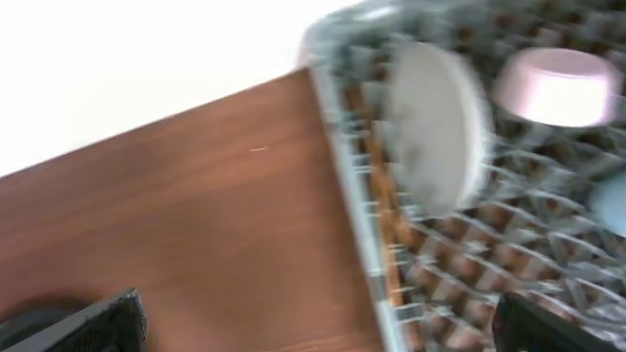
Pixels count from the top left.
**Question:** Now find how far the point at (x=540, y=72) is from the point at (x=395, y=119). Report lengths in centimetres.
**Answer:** 16.3 cm

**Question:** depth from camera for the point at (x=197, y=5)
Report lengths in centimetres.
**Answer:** 40.2 cm

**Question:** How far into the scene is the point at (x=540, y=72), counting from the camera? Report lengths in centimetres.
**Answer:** 38.2 cm

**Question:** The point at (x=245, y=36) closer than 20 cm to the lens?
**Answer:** no

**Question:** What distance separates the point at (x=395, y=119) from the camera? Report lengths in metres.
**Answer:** 0.459 m

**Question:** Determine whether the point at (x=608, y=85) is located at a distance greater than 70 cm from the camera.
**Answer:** no

